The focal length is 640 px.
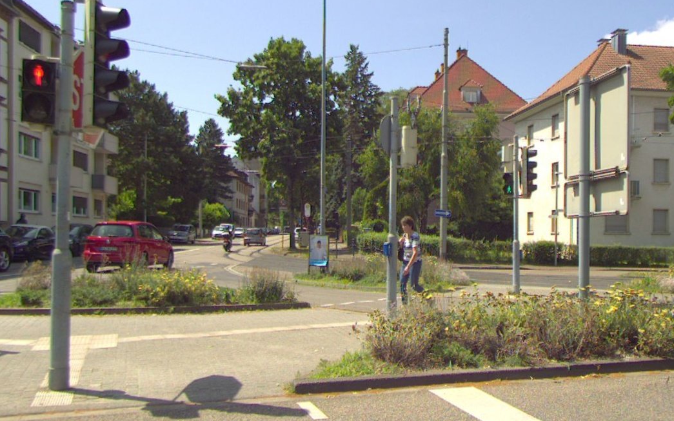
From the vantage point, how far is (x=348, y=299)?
12102 millimetres

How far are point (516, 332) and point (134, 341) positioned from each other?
4.50 meters

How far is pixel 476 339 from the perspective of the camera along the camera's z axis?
6.84 metres

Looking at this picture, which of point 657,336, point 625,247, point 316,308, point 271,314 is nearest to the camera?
point 657,336

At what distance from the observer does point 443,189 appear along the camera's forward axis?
33.9m

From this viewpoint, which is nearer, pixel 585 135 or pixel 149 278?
pixel 585 135

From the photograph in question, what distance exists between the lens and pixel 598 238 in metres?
36.5

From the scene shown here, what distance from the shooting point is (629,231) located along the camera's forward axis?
36677mm

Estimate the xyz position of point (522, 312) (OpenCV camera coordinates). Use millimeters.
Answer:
(2102, 1106, 7039)

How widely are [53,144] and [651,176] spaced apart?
37652 mm

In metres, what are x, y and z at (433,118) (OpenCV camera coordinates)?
(5.28, -4.81, 34.68)

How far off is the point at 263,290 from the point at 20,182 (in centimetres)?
2733

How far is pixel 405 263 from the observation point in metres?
11.3

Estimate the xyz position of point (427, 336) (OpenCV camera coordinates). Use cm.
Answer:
(100, 134, 691)

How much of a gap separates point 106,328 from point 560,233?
33860 millimetres

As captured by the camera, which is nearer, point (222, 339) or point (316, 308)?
point (222, 339)

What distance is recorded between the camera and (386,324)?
700 centimetres

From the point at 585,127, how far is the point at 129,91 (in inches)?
2046

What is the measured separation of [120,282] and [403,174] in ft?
82.1

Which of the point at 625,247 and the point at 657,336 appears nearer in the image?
the point at 657,336

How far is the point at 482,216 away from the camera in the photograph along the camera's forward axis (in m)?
48.7

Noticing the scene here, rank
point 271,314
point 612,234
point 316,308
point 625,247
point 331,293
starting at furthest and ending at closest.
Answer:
1. point 612,234
2. point 625,247
3. point 331,293
4. point 316,308
5. point 271,314

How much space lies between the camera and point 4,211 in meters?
32.2
